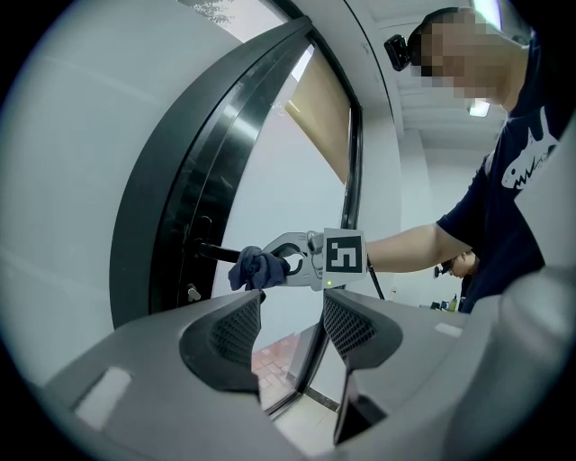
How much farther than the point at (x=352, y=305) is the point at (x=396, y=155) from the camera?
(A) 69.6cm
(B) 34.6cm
A
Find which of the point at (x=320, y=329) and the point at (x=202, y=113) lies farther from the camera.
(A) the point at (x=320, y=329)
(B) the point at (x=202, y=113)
A
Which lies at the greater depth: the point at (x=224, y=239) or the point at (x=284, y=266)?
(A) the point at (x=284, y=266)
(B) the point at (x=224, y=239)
B
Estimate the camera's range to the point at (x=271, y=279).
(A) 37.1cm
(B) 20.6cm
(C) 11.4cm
B
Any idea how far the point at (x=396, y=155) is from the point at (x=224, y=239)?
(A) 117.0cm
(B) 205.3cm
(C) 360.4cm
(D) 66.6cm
A
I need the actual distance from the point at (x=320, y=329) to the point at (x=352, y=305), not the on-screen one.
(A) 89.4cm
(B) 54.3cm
A
